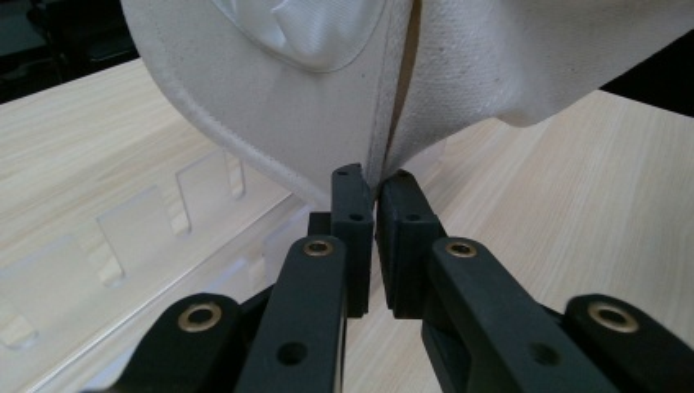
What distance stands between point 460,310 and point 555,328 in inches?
0.58

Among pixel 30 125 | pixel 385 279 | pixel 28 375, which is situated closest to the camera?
pixel 385 279

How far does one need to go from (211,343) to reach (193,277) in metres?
0.166

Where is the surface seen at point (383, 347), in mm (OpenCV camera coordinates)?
(19, 79, 185)

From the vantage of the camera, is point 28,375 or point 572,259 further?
point 572,259

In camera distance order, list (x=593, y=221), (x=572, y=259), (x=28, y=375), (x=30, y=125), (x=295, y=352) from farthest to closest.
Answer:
1. (x=30, y=125)
2. (x=593, y=221)
3. (x=572, y=259)
4. (x=28, y=375)
5. (x=295, y=352)

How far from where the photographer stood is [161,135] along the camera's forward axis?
0.995 ft

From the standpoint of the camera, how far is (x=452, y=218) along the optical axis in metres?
0.250

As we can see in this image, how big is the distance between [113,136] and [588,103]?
1.516 feet

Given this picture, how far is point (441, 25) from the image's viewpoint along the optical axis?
80 millimetres

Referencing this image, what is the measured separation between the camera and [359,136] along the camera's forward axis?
13.0cm

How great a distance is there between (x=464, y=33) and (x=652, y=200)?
0.919 feet

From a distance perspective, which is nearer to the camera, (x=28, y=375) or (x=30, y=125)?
(x=28, y=375)

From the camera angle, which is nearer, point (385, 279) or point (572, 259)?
point (385, 279)

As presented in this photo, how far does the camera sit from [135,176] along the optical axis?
0.877 feet

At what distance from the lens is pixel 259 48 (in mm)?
157

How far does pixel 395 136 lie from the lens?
0.098 meters

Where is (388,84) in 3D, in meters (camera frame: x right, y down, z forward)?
(0.011, -0.029, 0.091)

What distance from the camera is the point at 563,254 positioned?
0.231 meters

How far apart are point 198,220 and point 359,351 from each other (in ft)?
0.371

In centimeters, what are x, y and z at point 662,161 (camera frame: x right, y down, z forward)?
(27.3, -3.1, 30.6)

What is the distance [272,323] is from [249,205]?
0.600 ft

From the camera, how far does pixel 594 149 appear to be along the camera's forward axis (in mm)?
315
